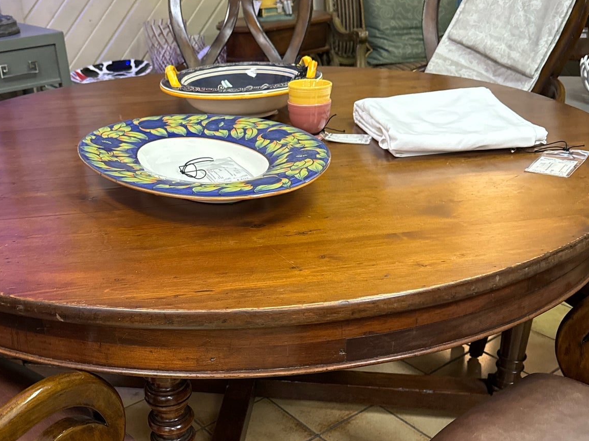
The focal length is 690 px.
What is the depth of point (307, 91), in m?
1.347
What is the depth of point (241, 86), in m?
1.474
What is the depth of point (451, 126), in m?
1.311
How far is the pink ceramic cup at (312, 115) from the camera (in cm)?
137.7
